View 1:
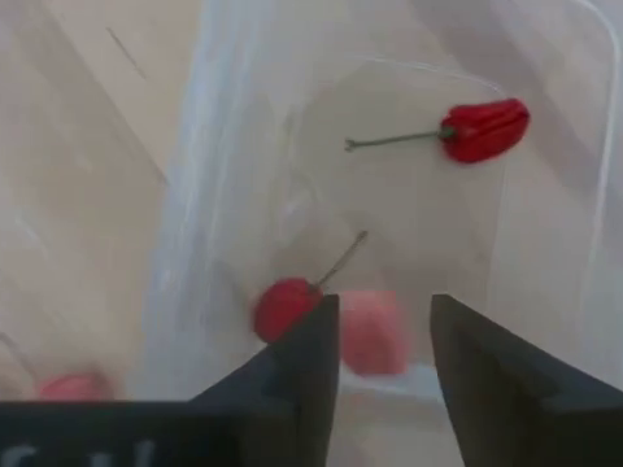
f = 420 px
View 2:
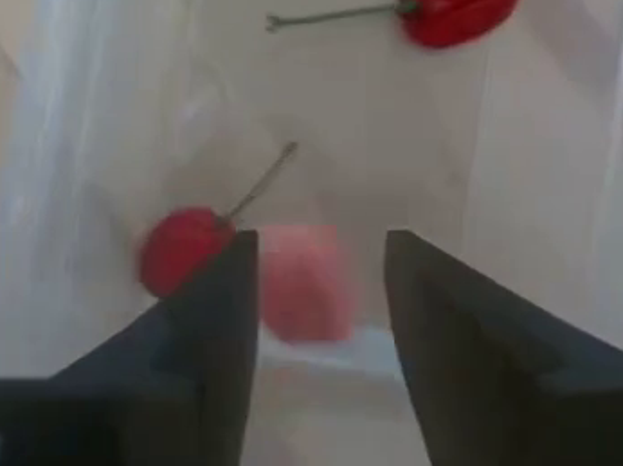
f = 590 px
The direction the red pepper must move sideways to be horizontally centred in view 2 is left.
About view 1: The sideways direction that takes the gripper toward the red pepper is right.
